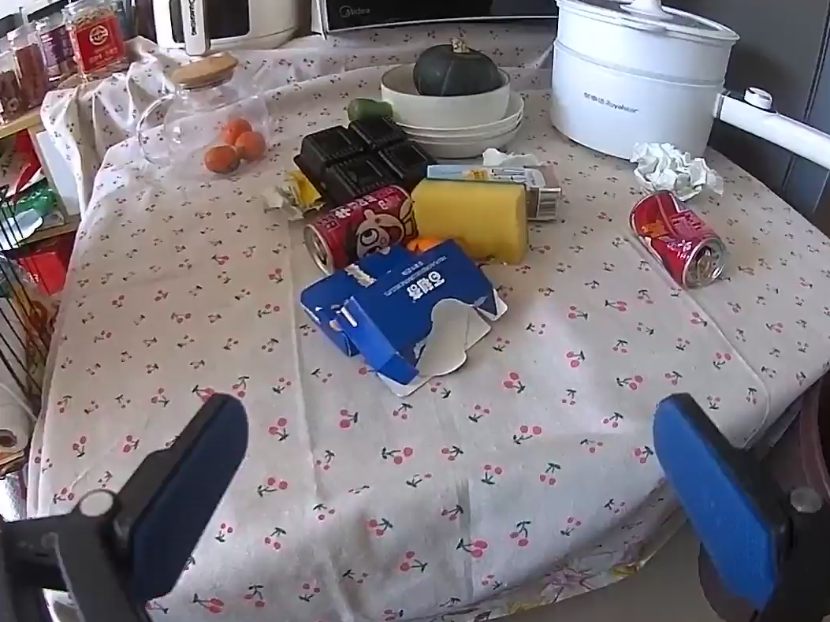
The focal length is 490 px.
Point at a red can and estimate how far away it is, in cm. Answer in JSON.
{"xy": [380, 219], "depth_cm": 38.0}
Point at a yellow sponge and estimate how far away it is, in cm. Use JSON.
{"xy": [485, 216], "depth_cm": 36.9}
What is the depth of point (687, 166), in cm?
45.2
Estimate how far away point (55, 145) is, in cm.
56.4
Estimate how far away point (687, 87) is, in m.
0.46
